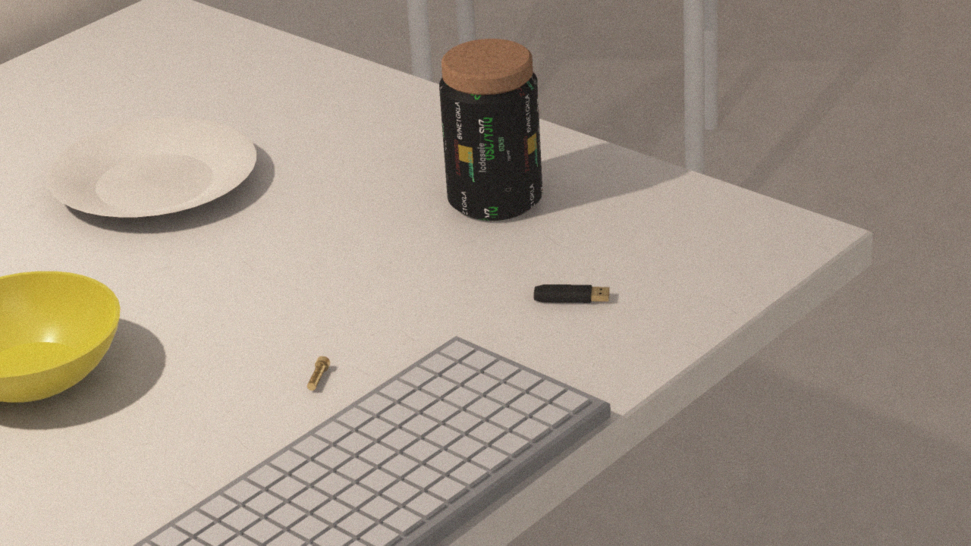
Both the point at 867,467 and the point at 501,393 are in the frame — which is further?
the point at 867,467

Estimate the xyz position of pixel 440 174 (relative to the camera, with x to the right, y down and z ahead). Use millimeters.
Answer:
(-34, -74, 1651)

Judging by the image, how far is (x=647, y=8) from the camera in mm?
3859

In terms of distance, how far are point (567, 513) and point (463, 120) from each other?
45.55 inches

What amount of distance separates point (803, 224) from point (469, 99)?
0.26 metres

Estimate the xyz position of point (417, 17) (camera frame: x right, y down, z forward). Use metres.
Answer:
(-0.093, -0.351, 2.999)

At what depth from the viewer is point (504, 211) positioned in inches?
62.05

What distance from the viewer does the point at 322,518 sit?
126.6 centimetres

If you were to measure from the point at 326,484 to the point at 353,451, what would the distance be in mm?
36

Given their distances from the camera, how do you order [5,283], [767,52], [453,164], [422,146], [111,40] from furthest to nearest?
[767,52], [111,40], [422,146], [453,164], [5,283]

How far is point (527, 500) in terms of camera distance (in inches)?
51.57

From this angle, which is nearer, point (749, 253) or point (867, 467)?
point (749, 253)

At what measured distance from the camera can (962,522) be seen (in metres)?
2.57

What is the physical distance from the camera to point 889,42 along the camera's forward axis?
3688 millimetres

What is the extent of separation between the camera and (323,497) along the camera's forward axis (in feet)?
4.21

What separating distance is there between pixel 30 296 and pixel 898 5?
8.521 feet

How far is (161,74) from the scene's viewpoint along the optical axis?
72.01 inches

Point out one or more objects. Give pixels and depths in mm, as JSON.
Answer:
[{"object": "jar", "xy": [491, 129], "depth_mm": 1541}]
